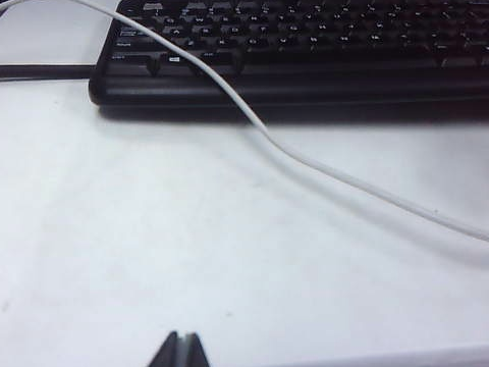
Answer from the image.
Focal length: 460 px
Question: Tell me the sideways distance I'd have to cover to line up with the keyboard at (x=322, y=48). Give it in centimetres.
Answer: Right: 6.1 cm

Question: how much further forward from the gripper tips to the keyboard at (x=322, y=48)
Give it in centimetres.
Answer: 19.5 cm

